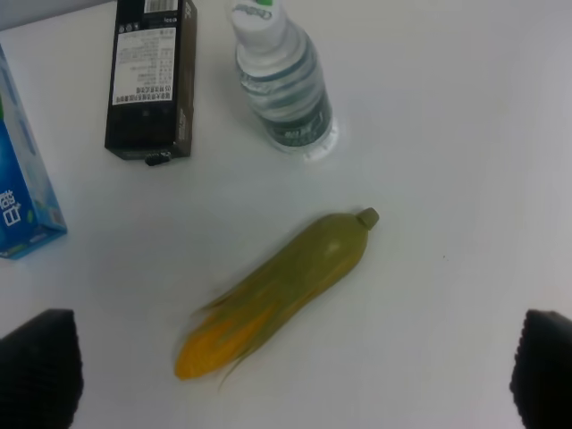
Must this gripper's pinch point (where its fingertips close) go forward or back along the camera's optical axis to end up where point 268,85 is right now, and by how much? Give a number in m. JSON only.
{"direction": "forward", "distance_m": 0.236}

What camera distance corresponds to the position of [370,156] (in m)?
0.466

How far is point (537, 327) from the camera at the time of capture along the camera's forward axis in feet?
0.367

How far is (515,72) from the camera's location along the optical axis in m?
0.464

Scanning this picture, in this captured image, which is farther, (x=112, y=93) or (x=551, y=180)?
(x=112, y=93)

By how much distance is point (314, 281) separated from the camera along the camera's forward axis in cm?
41.3

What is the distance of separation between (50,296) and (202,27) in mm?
284

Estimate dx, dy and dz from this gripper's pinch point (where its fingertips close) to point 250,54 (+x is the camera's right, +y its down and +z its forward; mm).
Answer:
(-25, -128, 213)

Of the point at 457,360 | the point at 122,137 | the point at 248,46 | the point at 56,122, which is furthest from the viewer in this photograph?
the point at 56,122

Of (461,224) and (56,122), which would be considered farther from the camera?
(56,122)

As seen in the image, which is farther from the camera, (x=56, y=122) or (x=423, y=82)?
(x=56, y=122)

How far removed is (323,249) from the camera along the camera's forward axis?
0.411 m

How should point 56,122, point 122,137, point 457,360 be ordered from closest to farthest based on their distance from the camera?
point 457,360 → point 122,137 → point 56,122

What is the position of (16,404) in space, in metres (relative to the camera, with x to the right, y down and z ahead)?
(-0.047, 0.033, 0.095)

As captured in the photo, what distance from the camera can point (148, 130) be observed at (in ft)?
1.526

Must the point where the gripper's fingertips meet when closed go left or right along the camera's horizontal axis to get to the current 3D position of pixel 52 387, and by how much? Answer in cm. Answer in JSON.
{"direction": "left", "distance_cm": 4.9}

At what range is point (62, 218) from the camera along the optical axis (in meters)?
0.495

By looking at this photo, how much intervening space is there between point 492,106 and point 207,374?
32.3cm

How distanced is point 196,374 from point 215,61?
0.282 meters

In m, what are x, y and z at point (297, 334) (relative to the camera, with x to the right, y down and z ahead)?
(0.007, 0.097, 0.440)

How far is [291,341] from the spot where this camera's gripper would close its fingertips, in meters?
0.327

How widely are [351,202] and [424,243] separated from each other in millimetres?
68

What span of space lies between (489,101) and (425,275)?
0.518 ft

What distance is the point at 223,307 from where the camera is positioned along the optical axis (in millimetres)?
419

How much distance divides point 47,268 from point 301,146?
0.251 m

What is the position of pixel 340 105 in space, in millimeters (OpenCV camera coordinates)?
(47, -96, 482)

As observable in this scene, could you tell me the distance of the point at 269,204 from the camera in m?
0.470
